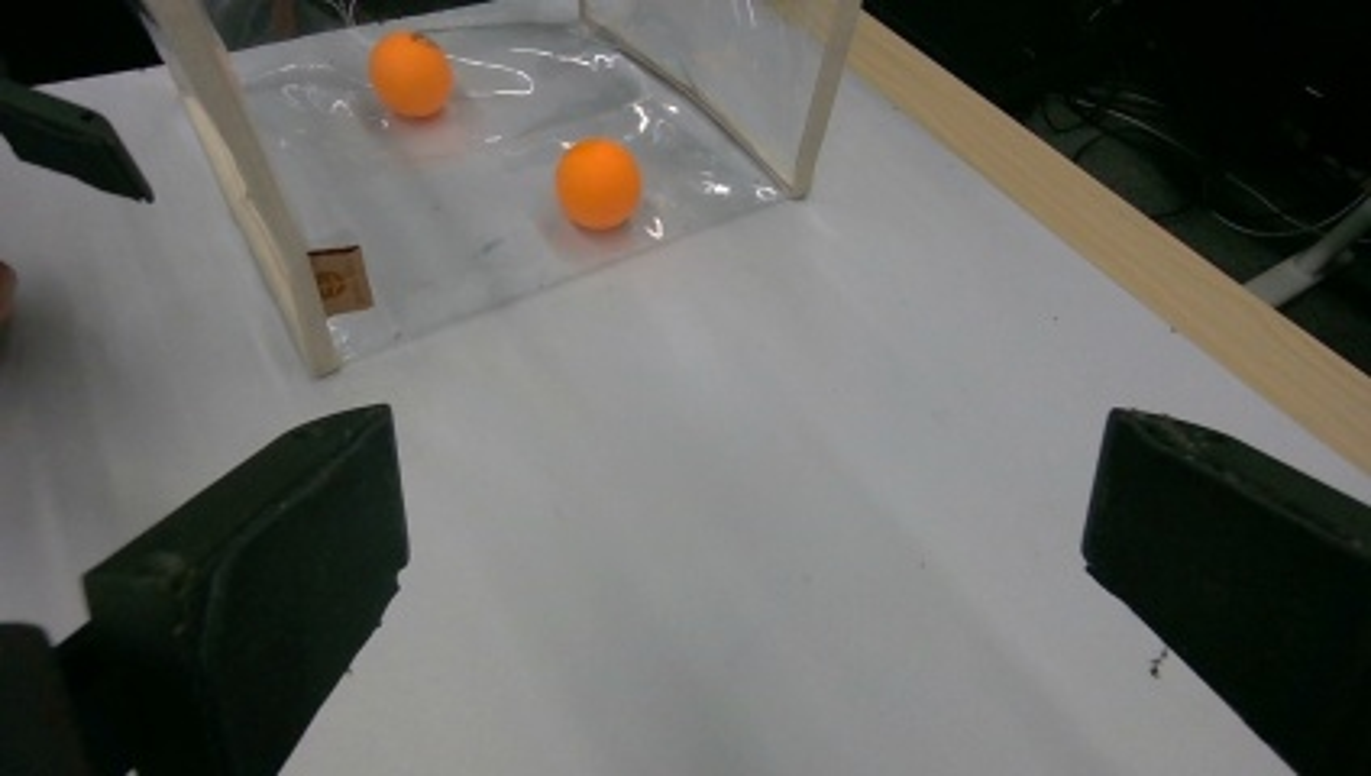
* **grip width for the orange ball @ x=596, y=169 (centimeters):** 3.6
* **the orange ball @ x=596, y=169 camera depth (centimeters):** 31.2
